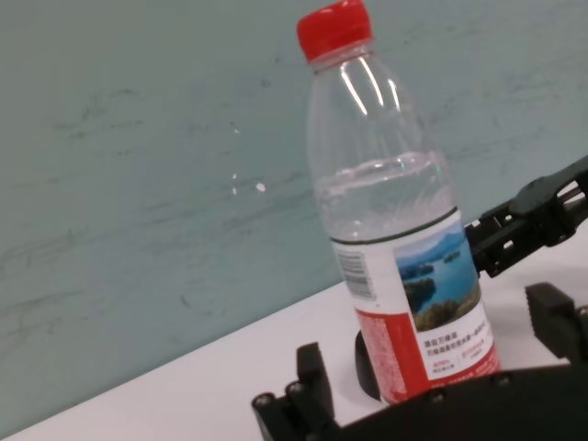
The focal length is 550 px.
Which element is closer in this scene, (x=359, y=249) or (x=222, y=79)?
(x=359, y=249)

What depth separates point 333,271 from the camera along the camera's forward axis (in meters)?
0.580

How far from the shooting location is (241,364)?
1.531 ft

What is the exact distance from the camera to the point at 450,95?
2.031 ft

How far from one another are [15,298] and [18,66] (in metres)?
0.187

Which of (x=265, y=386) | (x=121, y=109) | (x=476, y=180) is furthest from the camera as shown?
(x=476, y=180)

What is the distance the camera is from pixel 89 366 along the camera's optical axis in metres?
0.490

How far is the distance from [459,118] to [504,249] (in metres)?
0.344

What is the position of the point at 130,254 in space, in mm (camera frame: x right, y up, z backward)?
(-151, -21, -494)

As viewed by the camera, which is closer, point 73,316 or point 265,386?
point 265,386

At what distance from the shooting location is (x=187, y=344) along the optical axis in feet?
1.718

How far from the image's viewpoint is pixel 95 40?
465 mm

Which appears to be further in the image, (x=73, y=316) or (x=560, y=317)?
(x=73, y=316)

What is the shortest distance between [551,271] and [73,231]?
40.3 centimetres

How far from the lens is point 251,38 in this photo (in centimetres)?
52.0

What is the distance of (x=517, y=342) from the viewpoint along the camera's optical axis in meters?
0.375

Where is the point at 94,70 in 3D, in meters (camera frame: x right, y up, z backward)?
(-0.173, 0.135, -0.468)

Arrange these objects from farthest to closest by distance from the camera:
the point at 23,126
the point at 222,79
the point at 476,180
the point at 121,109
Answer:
1. the point at 476,180
2. the point at 222,79
3. the point at 121,109
4. the point at 23,126

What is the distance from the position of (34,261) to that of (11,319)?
51mm

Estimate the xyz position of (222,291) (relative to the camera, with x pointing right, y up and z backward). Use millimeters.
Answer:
(-75, -59, -533)

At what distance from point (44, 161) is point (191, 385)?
22.1 cm

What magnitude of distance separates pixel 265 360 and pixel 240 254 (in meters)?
0.119

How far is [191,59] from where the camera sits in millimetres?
499
